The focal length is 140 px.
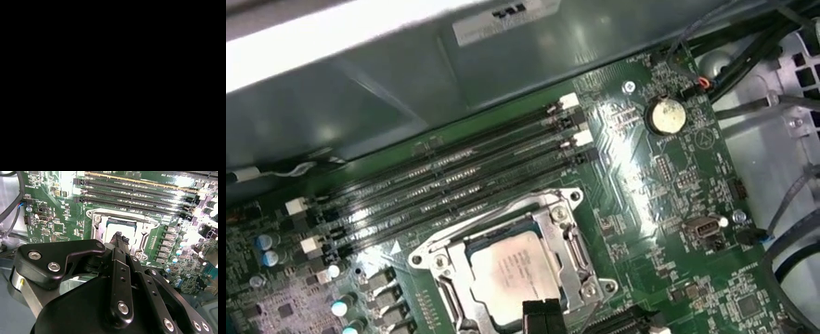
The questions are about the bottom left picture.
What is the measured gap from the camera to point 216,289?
0.206m

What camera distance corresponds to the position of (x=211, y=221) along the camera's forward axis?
182 millimetres

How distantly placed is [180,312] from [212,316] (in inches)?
5.45

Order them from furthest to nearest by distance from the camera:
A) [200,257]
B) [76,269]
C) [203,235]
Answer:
[200,257]
[203,235]
[76,269]

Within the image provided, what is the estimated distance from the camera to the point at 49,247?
0.084 meters

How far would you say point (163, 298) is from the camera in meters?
0.099

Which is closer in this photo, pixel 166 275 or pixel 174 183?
pixel 174 183

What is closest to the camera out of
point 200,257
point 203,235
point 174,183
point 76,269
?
point 76,269

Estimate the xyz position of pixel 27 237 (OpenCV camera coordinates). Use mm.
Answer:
(-142, -25, 234)

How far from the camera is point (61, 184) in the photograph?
0.174 metres

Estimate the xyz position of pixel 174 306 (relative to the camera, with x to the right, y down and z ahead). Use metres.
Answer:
(0.046, 0.038, 0.092)

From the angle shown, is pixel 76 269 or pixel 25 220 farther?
pixel 25 220

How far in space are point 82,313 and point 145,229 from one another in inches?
6.14

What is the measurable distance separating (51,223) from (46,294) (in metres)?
0.157

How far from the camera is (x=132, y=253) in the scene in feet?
0.680

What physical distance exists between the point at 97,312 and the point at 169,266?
0.190 meters

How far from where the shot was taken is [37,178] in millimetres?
172

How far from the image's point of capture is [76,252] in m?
0.092

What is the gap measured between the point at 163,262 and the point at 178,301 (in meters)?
0.134

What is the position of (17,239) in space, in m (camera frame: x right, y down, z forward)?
(-0.162, -0.022, 0.239)

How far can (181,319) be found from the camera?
0.271 feet

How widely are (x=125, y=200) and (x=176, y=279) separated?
0.515ft
